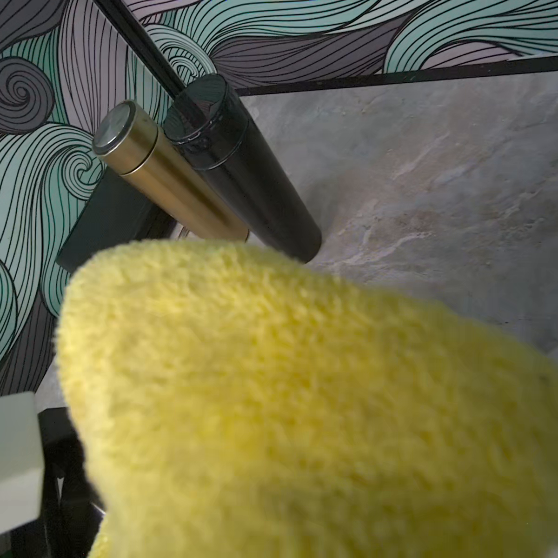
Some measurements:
(1) Suppose someone pokes the thermos cap at (124, 140) so it slides right in the picture; does it go away from the centre or toward the centre of the frame?
Solution: Toward the centre.
(2) Which way, rightward or leftward in the camera's view, must the dark lid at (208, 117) be slid to knock into the thermos cap at (124, 140)?
Solution: Leftward.
